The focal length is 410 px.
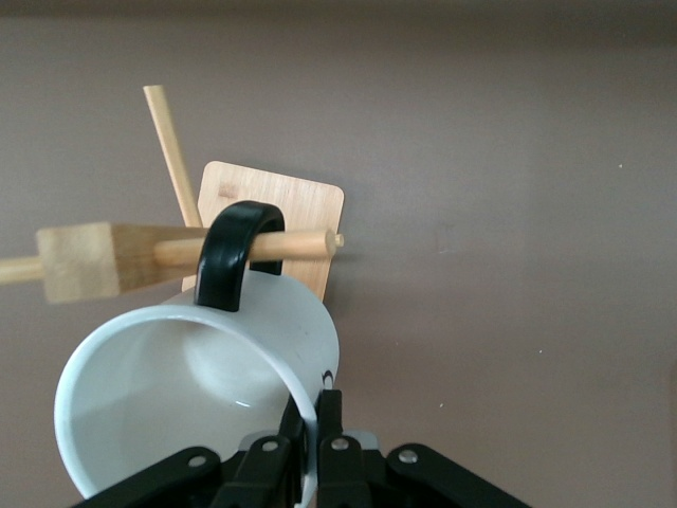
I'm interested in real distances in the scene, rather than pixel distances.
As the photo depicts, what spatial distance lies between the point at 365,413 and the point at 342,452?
1.266 feet

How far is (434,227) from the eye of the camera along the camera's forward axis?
1.531ft

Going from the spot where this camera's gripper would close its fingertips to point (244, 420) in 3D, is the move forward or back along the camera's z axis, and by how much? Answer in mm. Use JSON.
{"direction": "forward", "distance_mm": 43}

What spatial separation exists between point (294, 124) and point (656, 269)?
17.62 inches

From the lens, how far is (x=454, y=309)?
0.471 metres

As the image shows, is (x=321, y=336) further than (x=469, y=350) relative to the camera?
No

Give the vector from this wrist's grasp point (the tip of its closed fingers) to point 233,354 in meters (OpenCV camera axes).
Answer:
(-0.044, -0.014, 0.042)

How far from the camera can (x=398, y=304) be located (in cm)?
47.1

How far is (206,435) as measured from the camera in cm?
19.3

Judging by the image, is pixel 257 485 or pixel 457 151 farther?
pixel 457 151

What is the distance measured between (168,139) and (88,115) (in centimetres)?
31.9

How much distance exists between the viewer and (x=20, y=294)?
470mm

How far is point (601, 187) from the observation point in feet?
1.524

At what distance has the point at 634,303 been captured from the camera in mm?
471

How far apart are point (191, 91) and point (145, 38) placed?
0.257 feet

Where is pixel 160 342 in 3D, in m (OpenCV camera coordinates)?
(-0.080, 0.037, 0.180)

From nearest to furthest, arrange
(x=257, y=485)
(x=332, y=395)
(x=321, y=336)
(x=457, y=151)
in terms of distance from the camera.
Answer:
(x=257, y=485), (x=332, y=395), (x=321, y=336), (x=457, y=151)

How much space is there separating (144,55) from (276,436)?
483mm

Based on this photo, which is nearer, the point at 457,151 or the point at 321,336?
the point at 321,336

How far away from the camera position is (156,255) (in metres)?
0.158

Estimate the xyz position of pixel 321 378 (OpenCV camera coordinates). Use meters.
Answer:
(-0.008, 0.046, 0.157)

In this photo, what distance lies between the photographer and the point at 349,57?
1.501ft

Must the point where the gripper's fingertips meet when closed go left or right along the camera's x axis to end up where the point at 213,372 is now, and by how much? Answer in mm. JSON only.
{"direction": "left", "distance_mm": 55}

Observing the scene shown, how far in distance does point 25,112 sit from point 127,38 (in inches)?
5.62

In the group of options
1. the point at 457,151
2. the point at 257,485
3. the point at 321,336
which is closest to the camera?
the point at 257,485

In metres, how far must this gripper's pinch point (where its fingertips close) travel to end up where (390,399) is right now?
0.335

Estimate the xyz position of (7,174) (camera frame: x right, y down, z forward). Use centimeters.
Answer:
(-38.1, -9.6, 46.4)
